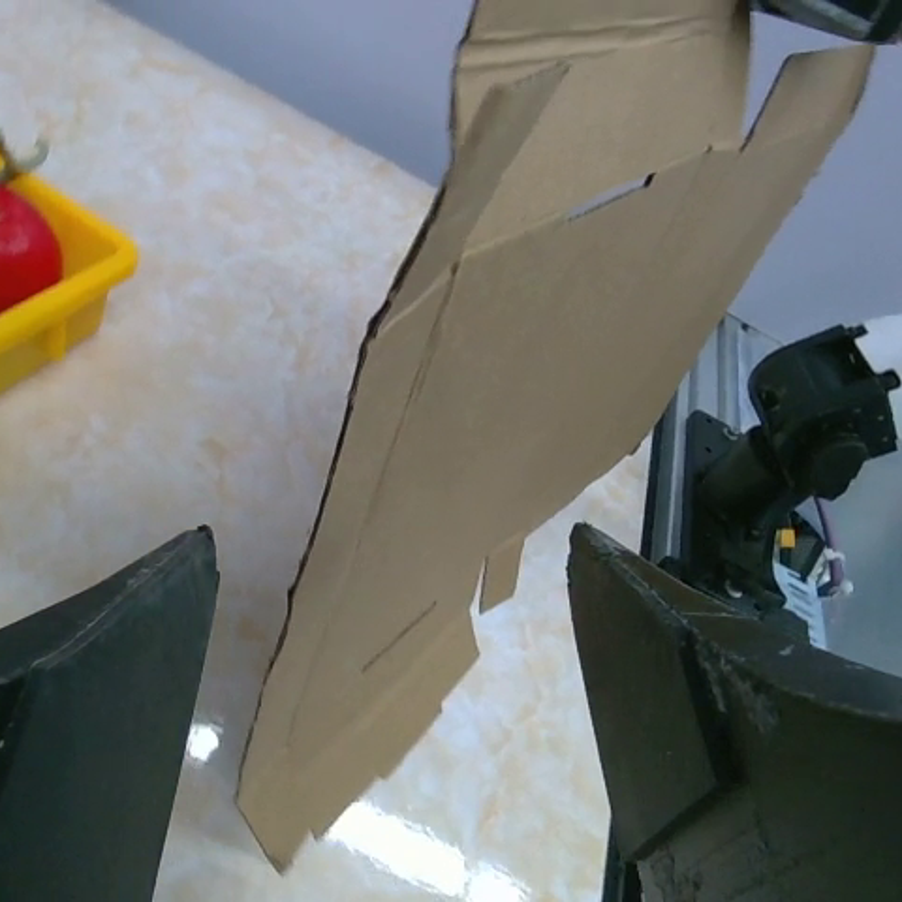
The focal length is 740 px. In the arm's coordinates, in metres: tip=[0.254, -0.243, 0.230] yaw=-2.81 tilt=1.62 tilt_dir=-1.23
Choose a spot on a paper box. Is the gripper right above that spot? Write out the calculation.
Paper box: at (602, 220)
Going straight down, the gripper lands at: (216, 838)
Offset right in the picture ≈ 0.040 m
Offset up in the picture ≈ 0.075 m
Picture right, in the arm's axes = (cos(yaw), sin(yaw)) = (cos(-2.81), sin(-2.81)) = (-0.946, -0.326)
Picture up, in the arm's axes = (-sin(yaw), cos(yaw)) = (0.326, -0.946)
Move = offset right · picture right + offset up · picture up = 0.040 · (-0.946, -0.326) + 0.075 · (0.326, -0.946) = (-0.013, -0.084) m
Goal = tip + move = (0.254, -0.243) + (-0.013, -0.084) = (0.241, -0.327) m
Length of the move = √((-0.013)² + (-0.084)²) = 0.085 m
Lined up (within 0.02 m)? 0.085 ≥ 0.02, so no
